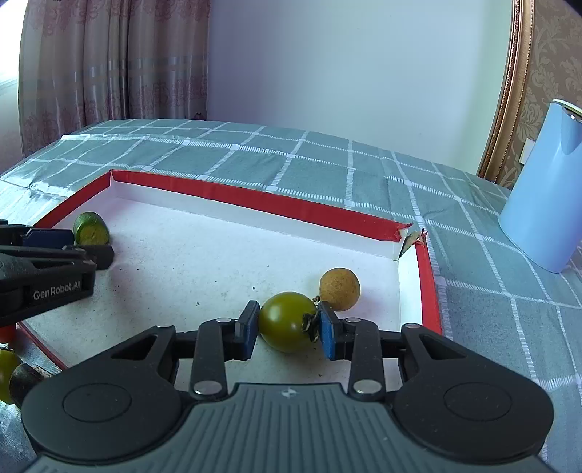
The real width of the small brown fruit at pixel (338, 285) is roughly 2.7 centimeters.
